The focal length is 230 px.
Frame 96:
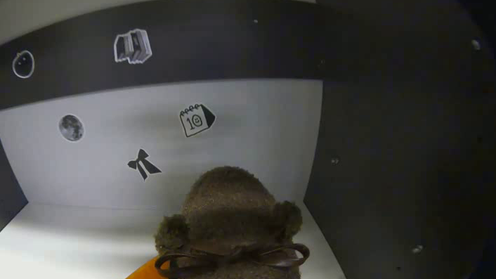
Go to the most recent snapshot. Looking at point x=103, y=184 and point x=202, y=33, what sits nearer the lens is point x=202, y=33.
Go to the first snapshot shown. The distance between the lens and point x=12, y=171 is 0.221 m.
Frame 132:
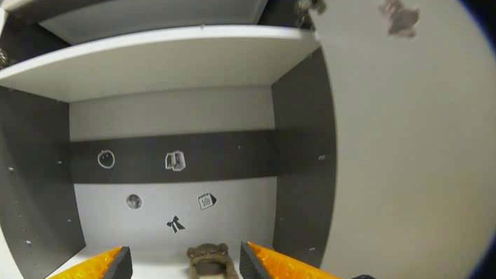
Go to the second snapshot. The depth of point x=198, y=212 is 0.489 m.
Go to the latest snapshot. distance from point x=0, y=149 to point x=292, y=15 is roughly 0.514 m
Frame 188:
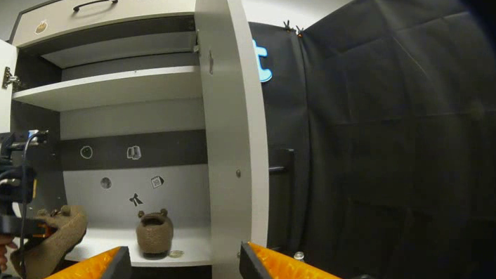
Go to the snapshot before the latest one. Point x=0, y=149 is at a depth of 0.182 m.
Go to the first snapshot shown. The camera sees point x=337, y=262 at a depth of 0.225 m.
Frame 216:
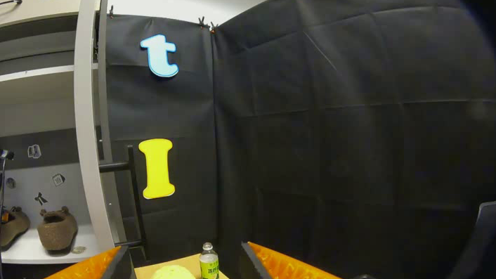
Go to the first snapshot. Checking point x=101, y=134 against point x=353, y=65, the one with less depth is point x=353, y=65.
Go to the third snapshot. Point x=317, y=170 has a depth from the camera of 1.233 m.
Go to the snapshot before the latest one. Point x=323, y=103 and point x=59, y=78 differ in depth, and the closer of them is point x=59, y=78.
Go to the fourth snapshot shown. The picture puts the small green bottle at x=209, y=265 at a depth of 0.657 m.
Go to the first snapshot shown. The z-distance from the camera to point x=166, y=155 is 0.276 m.
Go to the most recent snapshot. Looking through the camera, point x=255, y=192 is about 1.107 m away.
